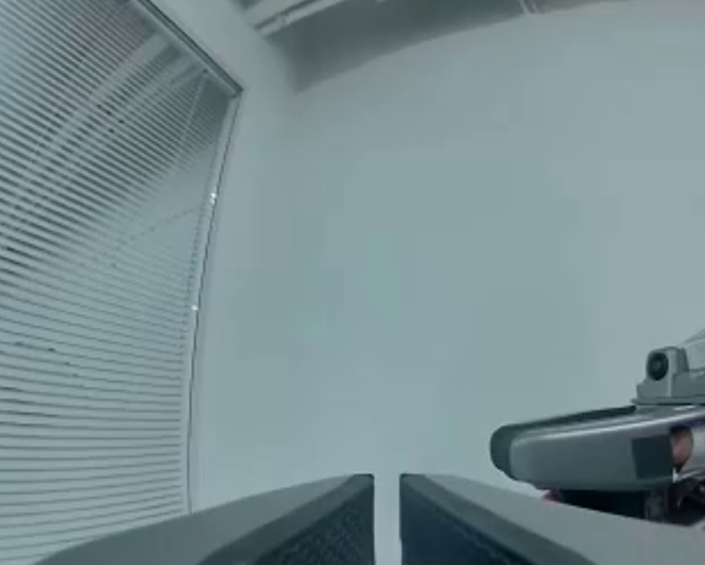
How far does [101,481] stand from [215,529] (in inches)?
37.28

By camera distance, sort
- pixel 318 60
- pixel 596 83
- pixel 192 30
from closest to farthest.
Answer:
1. pixel 596 83
2. pixel 192 30
3. pixel 318 60

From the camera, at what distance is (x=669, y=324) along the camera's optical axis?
665 millimetres

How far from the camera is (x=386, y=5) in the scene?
163.5 centimetres

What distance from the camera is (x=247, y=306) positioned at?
122.7 cm

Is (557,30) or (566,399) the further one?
(557,30)

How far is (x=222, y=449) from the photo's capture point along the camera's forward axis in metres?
0.989

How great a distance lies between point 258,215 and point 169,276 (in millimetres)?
469

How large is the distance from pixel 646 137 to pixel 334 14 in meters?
1.762

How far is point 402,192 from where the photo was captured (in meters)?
1.159

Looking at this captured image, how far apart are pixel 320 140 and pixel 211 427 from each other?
118.7cm

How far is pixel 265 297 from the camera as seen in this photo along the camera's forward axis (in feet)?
4.181

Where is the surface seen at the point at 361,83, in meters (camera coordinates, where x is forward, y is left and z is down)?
(1.471, -0.025, -0.918)

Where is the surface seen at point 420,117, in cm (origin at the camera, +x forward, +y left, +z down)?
(124.1, -25.1, -64.1)

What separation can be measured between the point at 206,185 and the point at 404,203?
68.9cm

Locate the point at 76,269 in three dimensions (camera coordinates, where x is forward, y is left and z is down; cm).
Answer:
(74.6, 68.0, -3.8)

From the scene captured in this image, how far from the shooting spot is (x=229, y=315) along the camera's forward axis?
1127 millimetres

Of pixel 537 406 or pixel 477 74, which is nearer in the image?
pixel 537 406

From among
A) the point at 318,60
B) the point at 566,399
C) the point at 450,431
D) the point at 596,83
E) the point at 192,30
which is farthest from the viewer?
the point at 318,60

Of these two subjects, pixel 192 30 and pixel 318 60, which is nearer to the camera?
pixel 192 30

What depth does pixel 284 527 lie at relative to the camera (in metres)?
0.074

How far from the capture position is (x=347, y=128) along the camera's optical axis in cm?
139.6

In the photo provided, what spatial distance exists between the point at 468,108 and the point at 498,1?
754 millimetres
